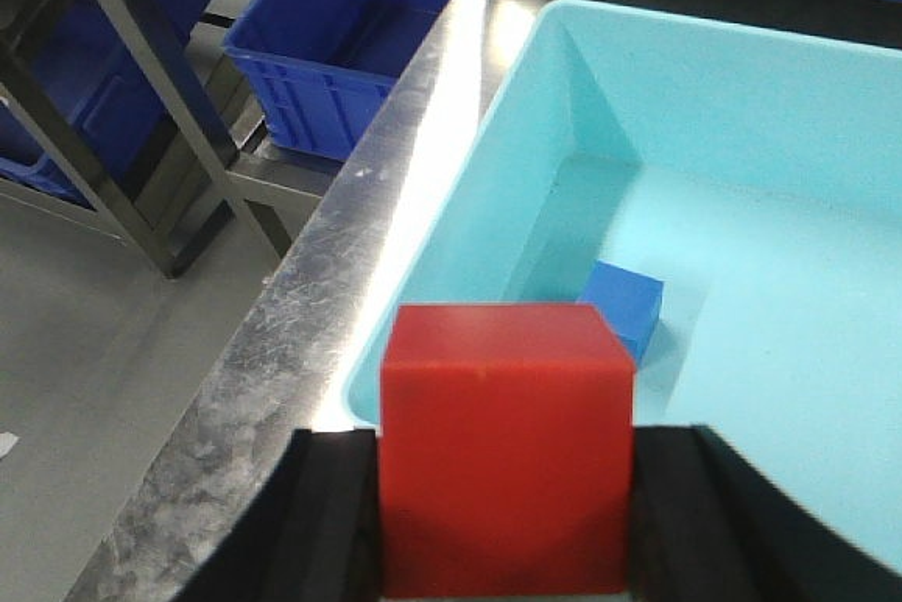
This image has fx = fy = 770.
Q: Which is further into the scene, the red cube at [507, 454] or the small blue cube at [623, 304]?
A: The small blue cube.
Q: Measure the width of the red cube at [507, 454] from the image. In cm, please.
A: Roughly 3.3 cm.
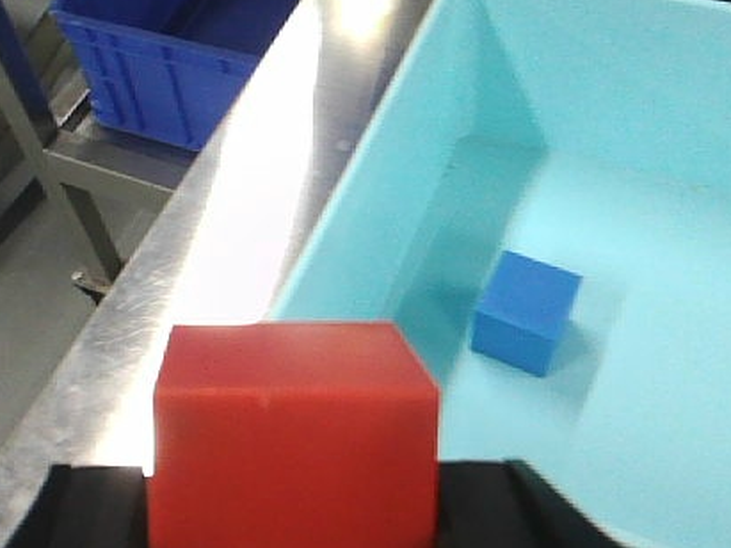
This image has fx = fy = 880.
Q: Which is further into the scene, the red cube at [294, 483] or the pale tub at [418, 153]?
A: The pale tub.
Q: Measure the width of the blue cube at [529, 312] from the image. In cm, please.
A: Roughly 3.5 cm.
